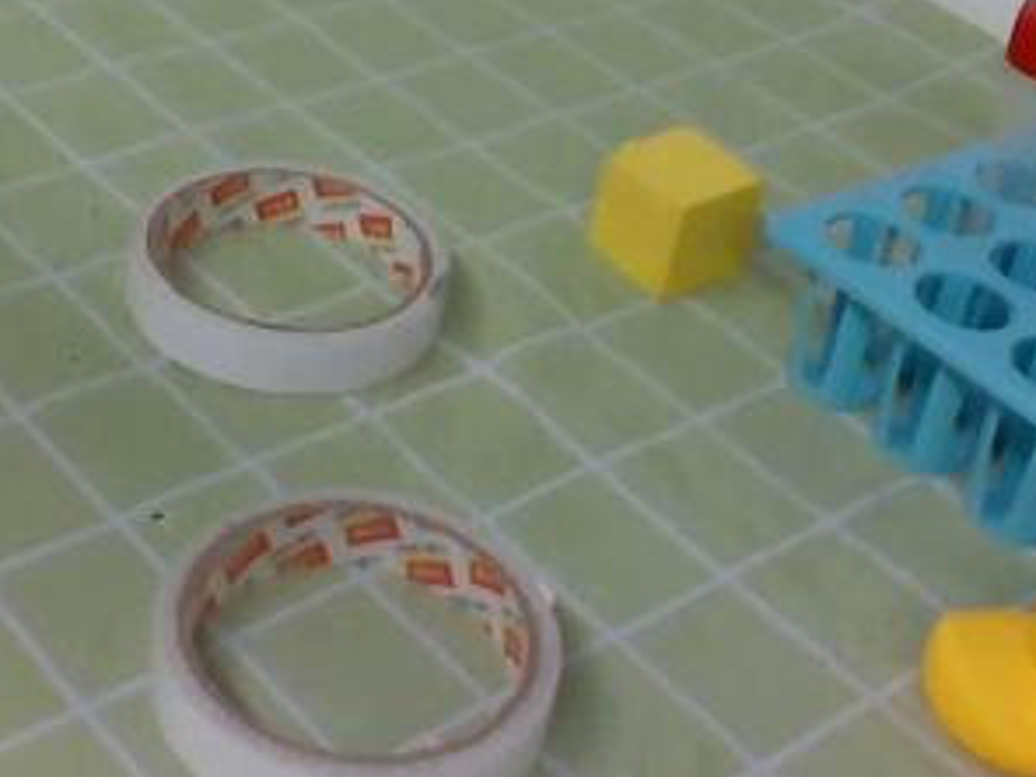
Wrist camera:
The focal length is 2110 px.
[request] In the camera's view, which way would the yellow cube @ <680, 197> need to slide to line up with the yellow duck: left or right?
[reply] Right
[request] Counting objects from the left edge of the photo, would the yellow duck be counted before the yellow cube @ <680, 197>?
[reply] No
